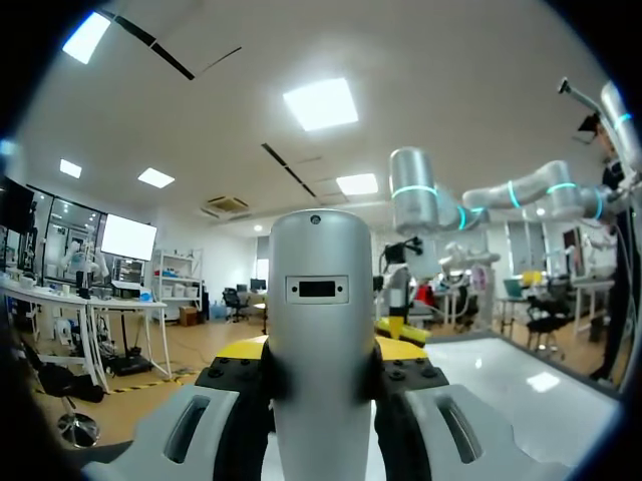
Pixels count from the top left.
Operator: What's the length of the vector from the surface at column 239, row 129 to the surface at column 209, row 351? Report lengths in m.
Robot: About 2.87 metres
Operator: How far does the surface at column 250, row 317 sit from the surface at column 370, row 182? Report lengths in m.
Robot: About 4.07 metres
Operator: what is distance of the surface at column 370, row 182 to the camera
Report lengths in m.
Robot: About 3.35 metres
Operator: Determine whether the surface at column 308, row 138 is positioned farther from the camera than the surface at column 250, row 317. True or false?
Robot: False
